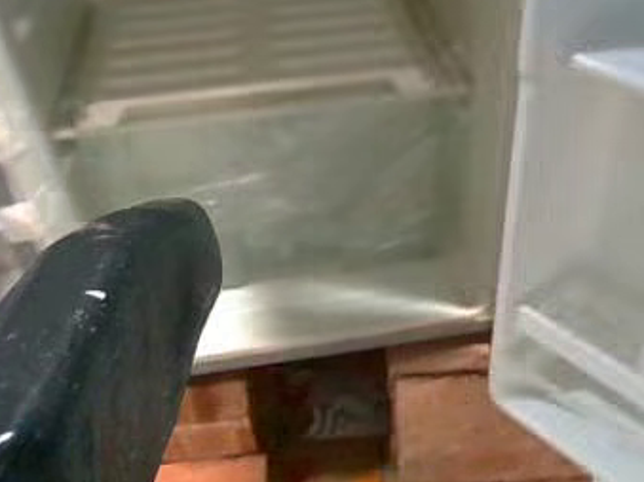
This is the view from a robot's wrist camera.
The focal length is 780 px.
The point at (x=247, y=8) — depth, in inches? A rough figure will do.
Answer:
around 32 inches
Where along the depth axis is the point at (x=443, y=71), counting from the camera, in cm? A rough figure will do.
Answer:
around 74 centimetres
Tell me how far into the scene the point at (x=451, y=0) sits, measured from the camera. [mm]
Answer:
around 745 millimetres
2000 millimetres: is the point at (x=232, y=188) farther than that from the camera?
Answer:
no
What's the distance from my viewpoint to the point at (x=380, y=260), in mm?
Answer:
around 856 millimetres
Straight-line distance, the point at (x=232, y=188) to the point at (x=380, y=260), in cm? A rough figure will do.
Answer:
around 19 centimetres
